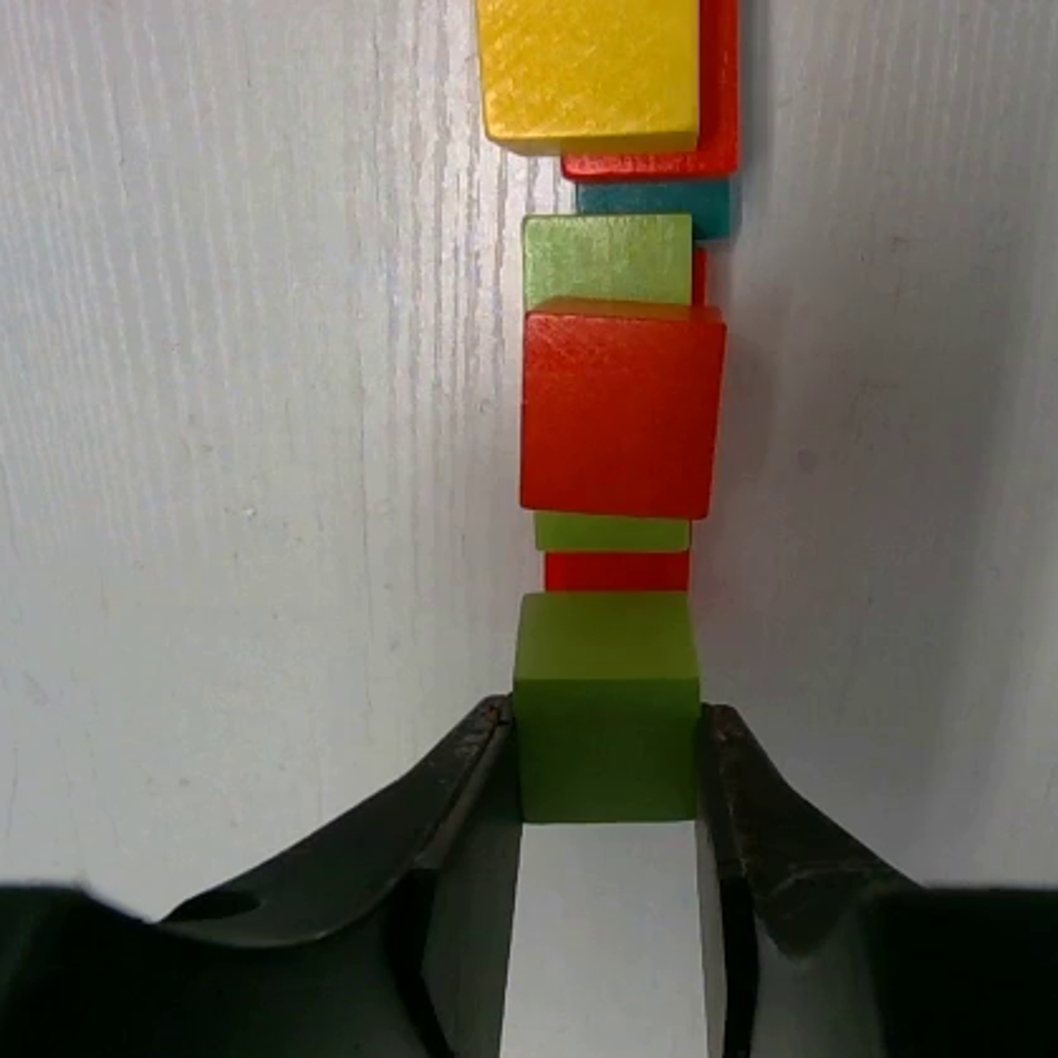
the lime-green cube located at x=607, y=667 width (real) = 1 inch.
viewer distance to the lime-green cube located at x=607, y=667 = 5 inches.
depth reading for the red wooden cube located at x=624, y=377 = 5 inches.
